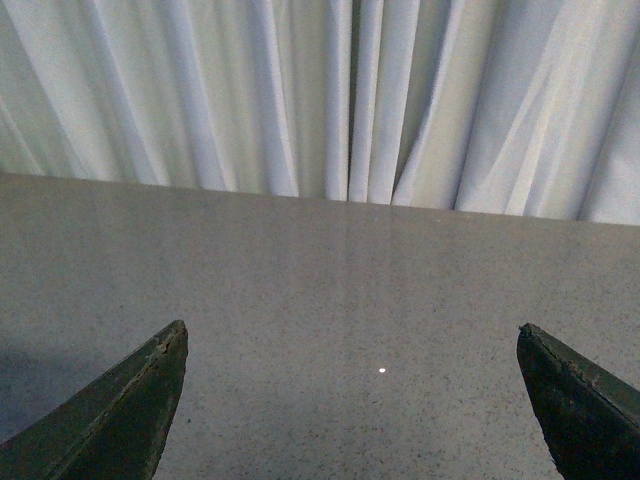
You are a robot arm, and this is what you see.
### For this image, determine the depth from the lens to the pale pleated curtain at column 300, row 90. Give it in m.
about 0.614 metres

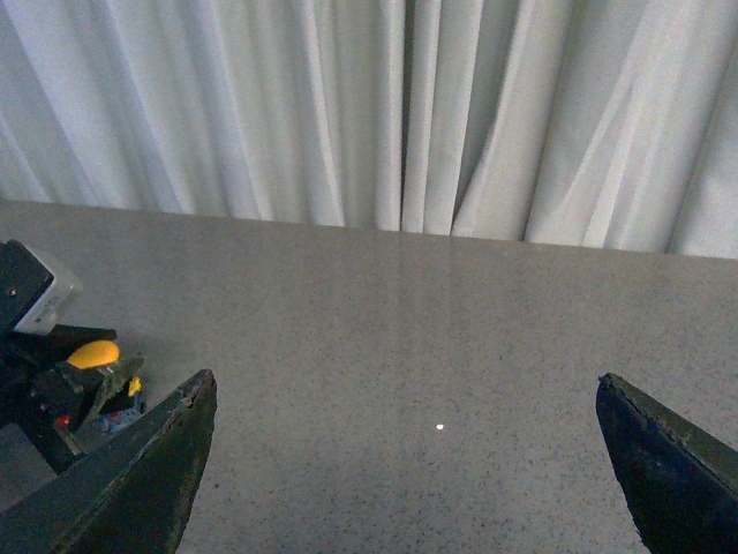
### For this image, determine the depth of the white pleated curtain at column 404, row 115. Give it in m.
about 0.590 metres

